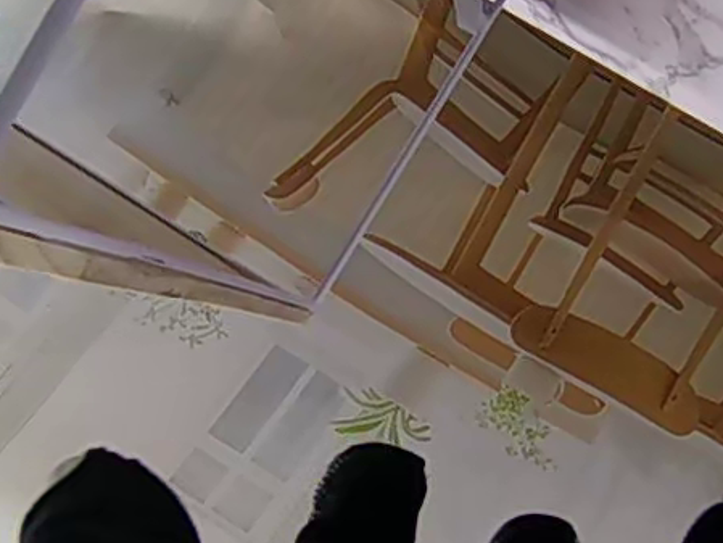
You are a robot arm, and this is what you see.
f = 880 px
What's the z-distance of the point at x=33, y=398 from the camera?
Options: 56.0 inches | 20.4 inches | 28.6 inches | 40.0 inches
28.6 inches
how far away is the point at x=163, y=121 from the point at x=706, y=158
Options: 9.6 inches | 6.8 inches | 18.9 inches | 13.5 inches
18.9 inches
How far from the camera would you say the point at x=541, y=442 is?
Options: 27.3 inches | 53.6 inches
27.3 inches
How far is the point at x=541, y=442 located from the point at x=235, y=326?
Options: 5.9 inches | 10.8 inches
10.8 inches
